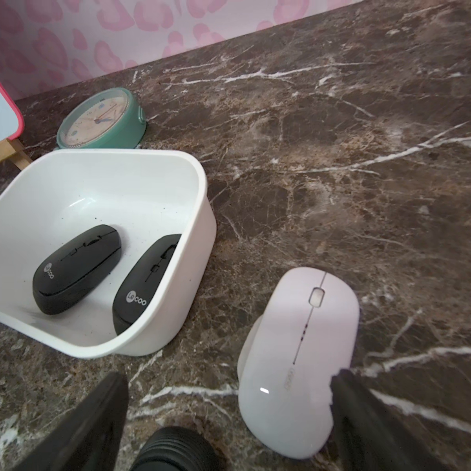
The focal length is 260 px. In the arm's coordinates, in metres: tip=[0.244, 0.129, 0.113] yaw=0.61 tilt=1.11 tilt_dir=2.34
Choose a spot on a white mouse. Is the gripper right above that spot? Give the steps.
White mouse: at (299, 344)
Going straight down, the gripper lands at: (264, 407)
Offset right in the image ≈ 0.025 m
Offset up in the image ≈ 0.030 m
Image right, in the arm's axes = (cos(yaw), sin(yaw)) = (cos(0.61), sin(0.61)) = (0.820, 0.573)
Image up, in the arm's axes = (-sin(yaw), cos(yaw)) = (-0.573, 0.820)
Move = offset right × image right + offset up × image up = 0.025 × (0.820, 0.573) + 0.030 × (-0.573, 0.820) = (0.003, 0.039) m
Goal = tip + move = (0.244, 0.129) + (0.003, 0.039) = (0.247, 0.168) m
Length of the move = √(0.003² + 0.039²) = 0.039 m
Lined up (within 0.02 m)? 0.039 ≥ 0.02, so no
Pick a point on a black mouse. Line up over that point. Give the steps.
Black mouse: at (77, 267)
Going straight down, the gripper lands at: (264, 407)
Offset right in the image ≈ -0.169 m
Offset up in the image ≈ 0.107 m
Image right, in the arm's axes = (cos(yaw), sin(yaw)) = (cos(0.61), sin(0.61)) = (0.820, 0.573)
Image up, in the arm's axes = (-sin(yaw), cos(yaw)) = (-0.573, 0.820)
Move = offset right × image right + offset up × image up = -0.169 × (0.820, 0.573) + 0.107 × (-0.573, 0.820) = (-0.200, -0.009) m
Goal = tip + move = (0.244, 0.129) + (-0.200, -0.009) = (0.044, 0.120) m
Length of the move = √((-0.200)² + (-0.009)²) = 0.200 m
Lined up to begin with (within 0.02 m)? 0.200 ≥ 0.02, so no
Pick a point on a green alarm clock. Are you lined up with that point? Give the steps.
Green alarm clock: at (106, 123)
Going straight down, the gripper lands at: (264, 407)
Offset right in the image ≈ -0.195 m
Offset up in the image ≈ 0.318 m
Image right, in the arm's axes = (cos(yaw), sin(yaw)) = (cos(0.61), sin(0.61)) = (0.820, 0.573)
Image up, in the arm's axes = (-sin(yaw), cos(yaw)) = (-0.573, 0.820)
Move = offset right × image right + offset up × image up = -0.195 × (0.820, 0.573) + 0.318 × (-0.573, 0.820) = (-0.342, 0.149) m
Goal = tip + move = (0.244, 0.129) + (-0.342, 0.149) = (-0.098, 0.278) m
Length of the move = √((-0.342)² + 0.149²) = 0.373 m
Lined up (within 0.02 m)? 0.373 ≥ 0.02, so no
